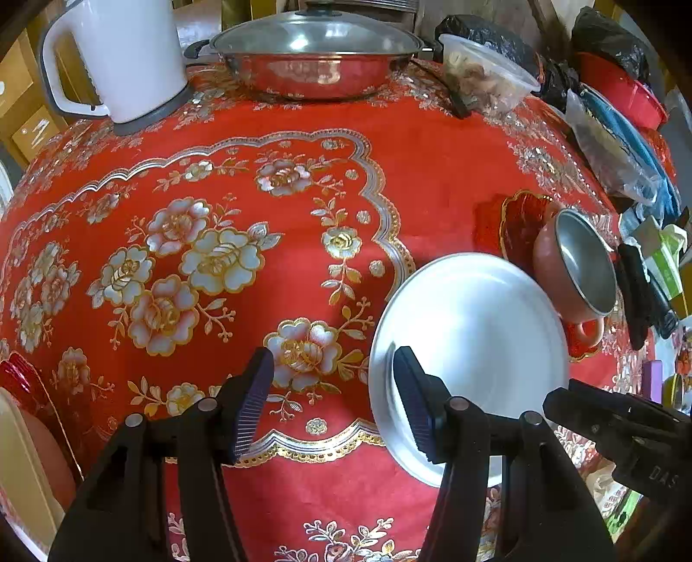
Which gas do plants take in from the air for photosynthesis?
Plants take in carbon dioxide for photosynthesis.
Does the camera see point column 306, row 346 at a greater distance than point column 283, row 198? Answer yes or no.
No.
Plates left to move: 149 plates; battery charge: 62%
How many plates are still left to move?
There are 149 plates left to move.
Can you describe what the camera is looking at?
The camera looks down at a table spread with a shiny floral cloth, with a plate near the gripper and a cup lying on its side close by. A kettle and a lidded pan stand at the back, and the right side is cluttered with bags and containers.
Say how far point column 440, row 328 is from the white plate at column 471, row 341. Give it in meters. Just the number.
0.025
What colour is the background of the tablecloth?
The tablecloth has a red background.
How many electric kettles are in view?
There is one electric kettle in view.
